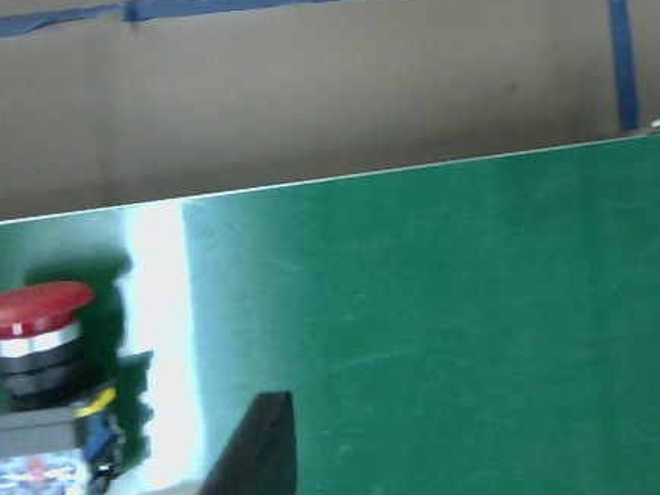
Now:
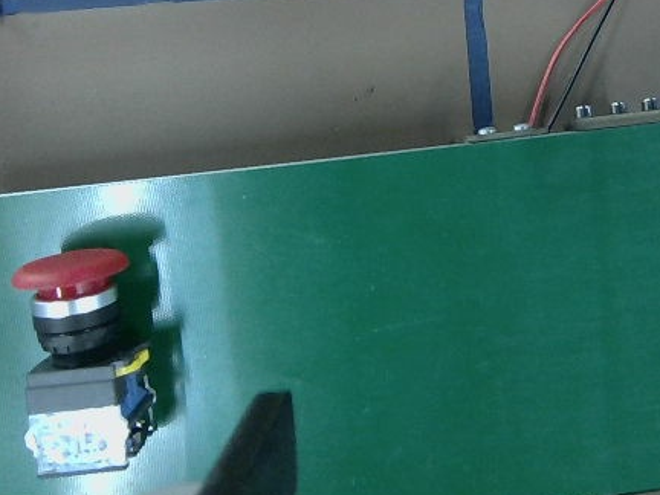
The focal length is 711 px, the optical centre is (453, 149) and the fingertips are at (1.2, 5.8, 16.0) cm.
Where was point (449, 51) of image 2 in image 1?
[593, 45]
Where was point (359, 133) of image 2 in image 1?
[501, 132]
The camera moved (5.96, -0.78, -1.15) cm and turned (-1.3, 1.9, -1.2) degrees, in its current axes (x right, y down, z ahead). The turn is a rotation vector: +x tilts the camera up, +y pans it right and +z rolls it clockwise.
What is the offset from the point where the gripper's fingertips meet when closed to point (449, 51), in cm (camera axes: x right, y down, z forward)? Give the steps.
Same point in image 1: (593, 45)
Lens distortion: small
Corrected for the turn = (593, 45) rotated by (1.3, -1.9, 1.2) degrees = (571, 32)
Shift in x = 571 − 449 = 122 px
Pixels from centre = 571 − 453 = 118 px
Depth = (focal length × move right − pixels from centre × move ahead) ÷ shift = (711 × 5.96 − 118 × (-1.15)) ÷ 122 = (4237.56 − (-135.7)) ÷ 122 = 4373.26 ÷ 122 = 35.8 cm
Right of the camera = (x − centre x) × depth ÷ focal length = (449 − 453) × 35.8 ÷ 711 = -0.2 cm
Down from the camera = (y − centre y) × depth ÷ focal length = (51 − 149) × 35.8 ÷ 711 = -4.9 cm
From the fingertips = (right, down, depth) − fingertips = (-0.2, -4.9, 35.8) − (1.2, 5.8, 16.0) = (-1.4, -10.7, 19.8) cm
Between the fingers? no
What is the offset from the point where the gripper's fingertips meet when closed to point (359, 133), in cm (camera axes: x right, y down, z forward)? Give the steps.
Same point in image 1: (501, 132)
Lens distortion: small
Corrected for the turn = (501, 132) rotated by (1.3, -1.9, 1.2) degrees = (478, 117)
Shift in x = 478 − 359 = 119 px
Pixels from centre = 478 − 453 = 25 px
Depth = (focal length × move right − pixels from centre × move ahead) ÷ shift = (711 × 5.96 − 25 × (-1.15)) ÷ 119 = (4237.56 − (-28.75)) ÷ 119 = 4266.31 ÷ 119 = 35.9 cm
Right of the camera = (x − centre x) × depth ÷ focal length = (359 − 453) × 35.9 ÷ 711 = -4.7 cm
Down from the camera = (y − centre y) × depth ÷ focal length = (133 − 149) × 35.9 ÷ 711 = -0.8 cm
From the fingertips = (right, down, depth) − fingertips = (-4.7, -0.8, 35.9) − (1.2, 5.8, 16.0) = (-5.9, -6.6, 19.9) cm
Between the fingers? no
